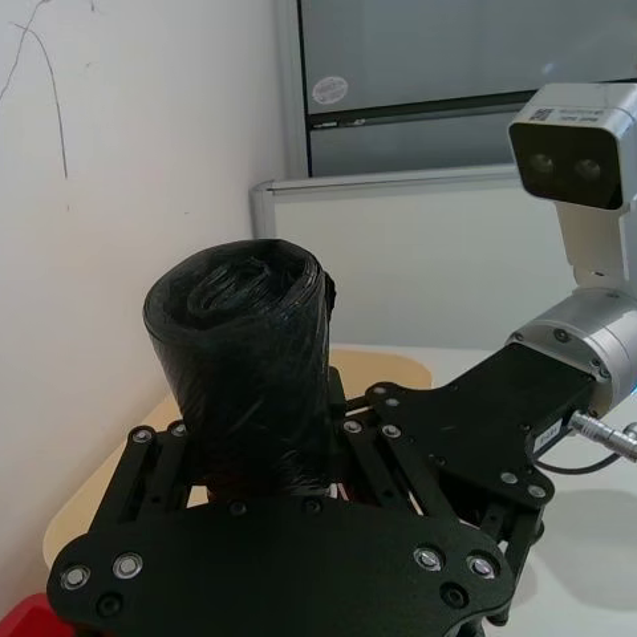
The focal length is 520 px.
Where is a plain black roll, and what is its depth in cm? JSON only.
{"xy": [267, 392], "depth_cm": 12.6}
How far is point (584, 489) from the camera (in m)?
0.481
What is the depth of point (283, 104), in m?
0.931
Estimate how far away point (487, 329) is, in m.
0.823
